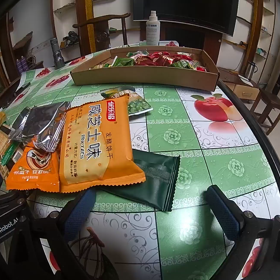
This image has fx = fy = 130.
### Where along the depth axis is the point at (192, 161), counting from the camera?
[A] 0.239 m
[B] 0.127 m
[C] 0.036 m
[D] 0.068 m
B

### So which is further, the point at (91, 97) or the point at (229, 175)?
[A] the point at (229, 175)
[B] the point at (91, 97)
B

### Looking at this photo, what's the depth of the point at (55, 123)?
[A] 0.128 m
[B] 0.219 m
A

### I'd like the distance from the camera to the point at (39, 151).
[A] 0.180 m
[B] 0.116 m
[C] 0.279 m
B

### Tell me: the point at (185, 230) or the point at (249, 168), which is nearer the camera?
[A] the point at (249, 168)
[B] the point at (185, 230)
B

### Work out how far the point at (249, 168) is from the point at (185, 230).
[A] 0.049 m
[B] 0.011 m
[C] 0.104 m
[D] 0.024 m
C

